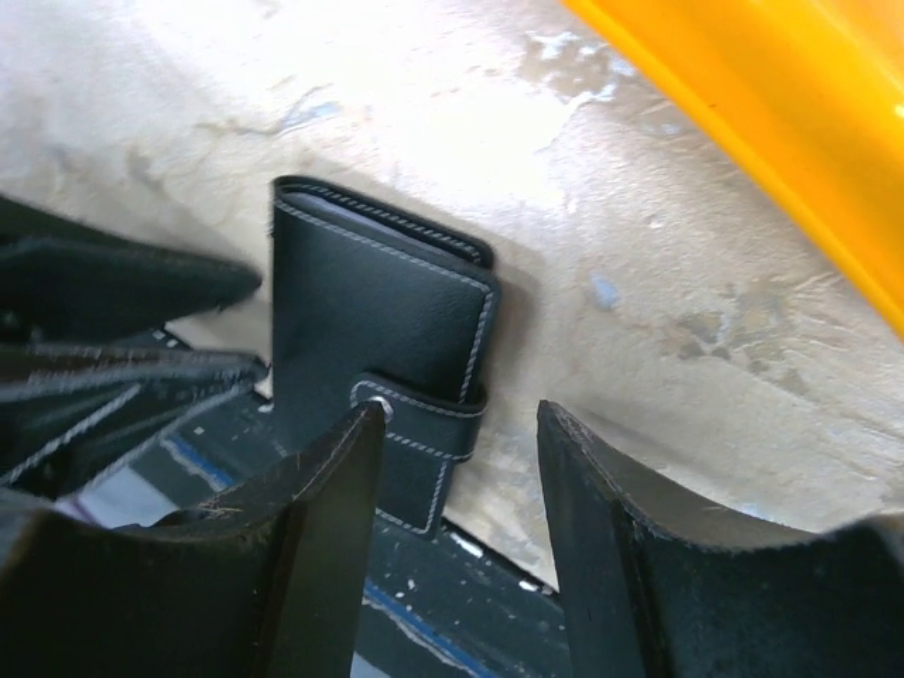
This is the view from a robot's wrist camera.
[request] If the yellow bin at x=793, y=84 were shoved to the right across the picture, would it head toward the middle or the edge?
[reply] The edge
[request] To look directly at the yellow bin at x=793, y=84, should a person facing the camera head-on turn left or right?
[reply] Left
